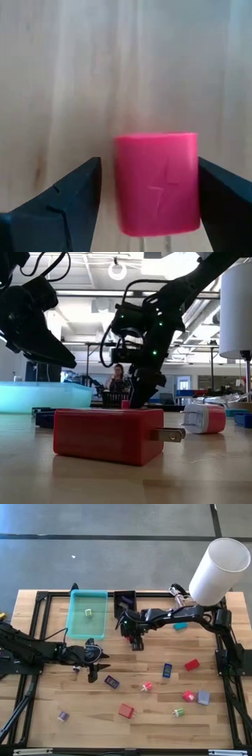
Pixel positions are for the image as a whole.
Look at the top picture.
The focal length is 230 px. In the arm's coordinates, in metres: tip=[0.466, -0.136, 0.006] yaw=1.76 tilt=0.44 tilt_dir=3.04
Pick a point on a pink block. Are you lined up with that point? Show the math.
Pink block: pixel (157, 182)
Spot straight below the gripper: (149, 164)
Offset right in the image ≈ -0.003 m
Offset up in the image ≈ -0.005 m
Image right, in the arm's axes = (cos(yaw), sin(yaw)) = (cos(1.76), sin(1.76)) = (-0.188, 0.982)
Image up, in the arm's axes = (-sin(yaw), cos(yaw)) = (-0.982, -0.188)
Move = offset right * image right + offset up * image up = -0.003 * (-0.188, 0.982) + (-0.005) * (-0.982, -0.188) = (0.005, -0.002) m
Goal = tip + move = (0.466, -0.136) + (0.005, -0.002) = (0.471, -0.138) m
Distance to move = sqrt(0.005^2 + (-0.002)^2) = 0.005 m
Lined up (within 0.02 m)? 0.005 < 0.02, so yes
